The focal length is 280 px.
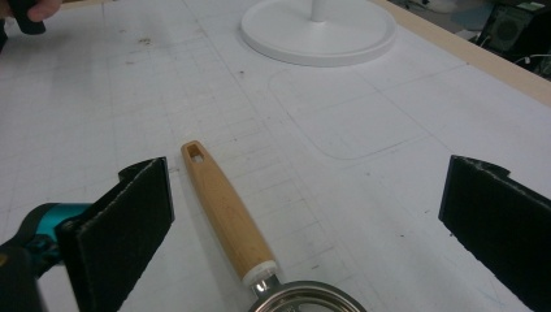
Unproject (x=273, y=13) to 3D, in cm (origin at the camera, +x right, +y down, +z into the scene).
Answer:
(-0.3, -20.3, 40.3)

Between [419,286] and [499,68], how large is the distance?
0.956 ft

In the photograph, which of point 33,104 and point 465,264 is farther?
point 33,104

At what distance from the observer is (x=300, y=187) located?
204mm

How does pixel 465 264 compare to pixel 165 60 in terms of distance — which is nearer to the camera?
pixel 465 264

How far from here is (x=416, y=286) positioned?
15.7 cm

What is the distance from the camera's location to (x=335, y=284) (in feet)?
0.519

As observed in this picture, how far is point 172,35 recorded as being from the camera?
0.380 m

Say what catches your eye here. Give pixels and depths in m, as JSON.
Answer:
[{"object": "strainer", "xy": [230, 221], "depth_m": 0.167}]

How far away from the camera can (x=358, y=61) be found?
32.2cm

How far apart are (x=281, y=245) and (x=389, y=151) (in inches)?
4.68

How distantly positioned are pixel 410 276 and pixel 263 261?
85 mm

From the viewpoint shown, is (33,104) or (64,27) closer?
(33,104)

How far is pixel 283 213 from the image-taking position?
0.190m

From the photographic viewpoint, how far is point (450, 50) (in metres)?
0.346

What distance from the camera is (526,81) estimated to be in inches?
11.67

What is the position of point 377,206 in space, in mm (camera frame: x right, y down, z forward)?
(70, 34, 193)

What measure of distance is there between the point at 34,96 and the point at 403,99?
14.68 inches
